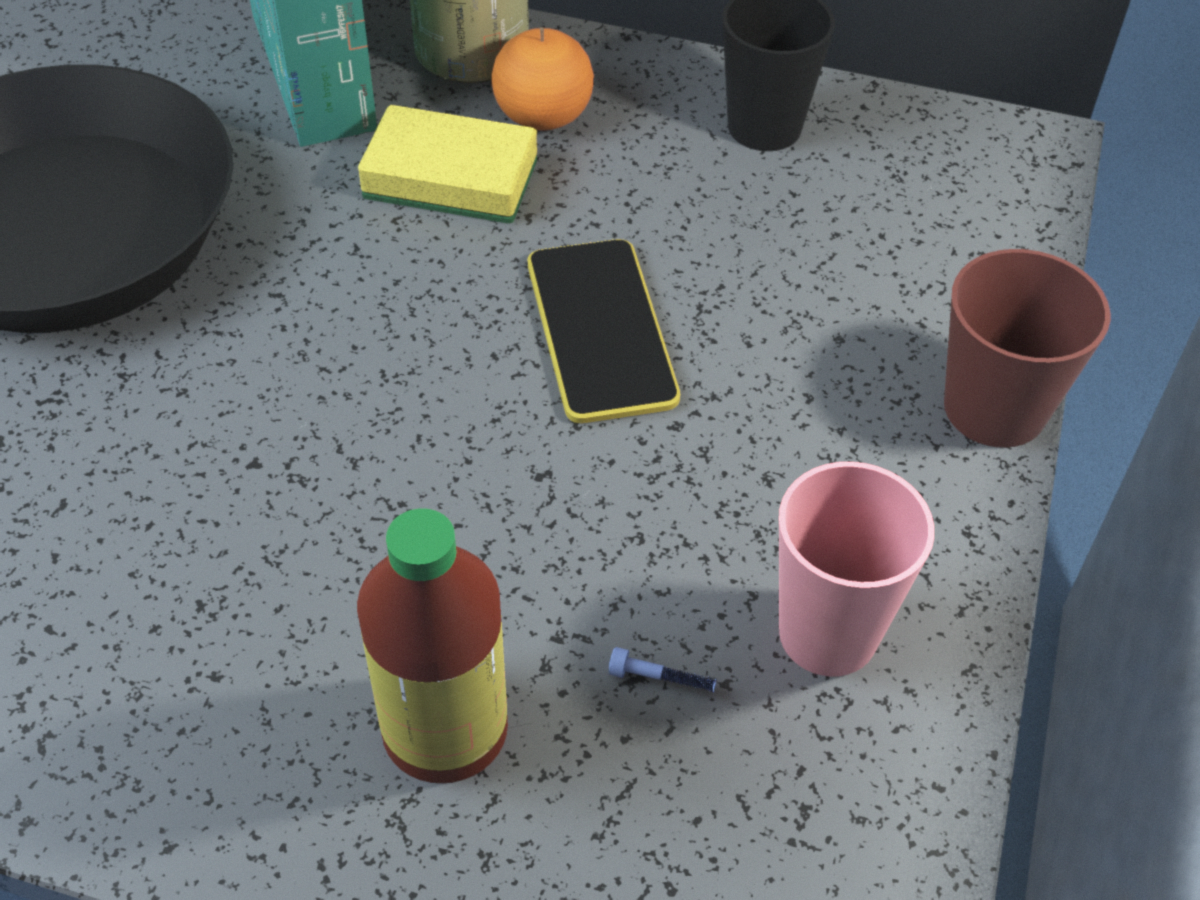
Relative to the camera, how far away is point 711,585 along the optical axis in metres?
0.858

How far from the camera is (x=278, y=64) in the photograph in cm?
108.0

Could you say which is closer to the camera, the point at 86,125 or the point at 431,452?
the point at 431,452

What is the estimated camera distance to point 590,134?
3.610ft

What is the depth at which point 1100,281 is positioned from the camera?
1.887m

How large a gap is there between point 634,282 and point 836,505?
0.260 metres

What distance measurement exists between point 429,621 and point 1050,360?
38.7 centimetres

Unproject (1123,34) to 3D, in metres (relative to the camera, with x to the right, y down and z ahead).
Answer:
(0.758, -0.602, 2.204)

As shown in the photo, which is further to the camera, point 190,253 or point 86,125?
point 86,125

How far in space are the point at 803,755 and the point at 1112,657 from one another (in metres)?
0.564

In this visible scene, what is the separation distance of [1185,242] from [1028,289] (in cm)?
114.2

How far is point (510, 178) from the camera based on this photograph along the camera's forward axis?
1.026 metres

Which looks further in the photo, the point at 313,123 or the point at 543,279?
the point at 313,123

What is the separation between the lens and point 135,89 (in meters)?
1.068

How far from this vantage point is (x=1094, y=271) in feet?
6.228

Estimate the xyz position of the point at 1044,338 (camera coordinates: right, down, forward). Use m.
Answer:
(0.271, -0.068, 0.928)

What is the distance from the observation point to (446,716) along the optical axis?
0.726 meters
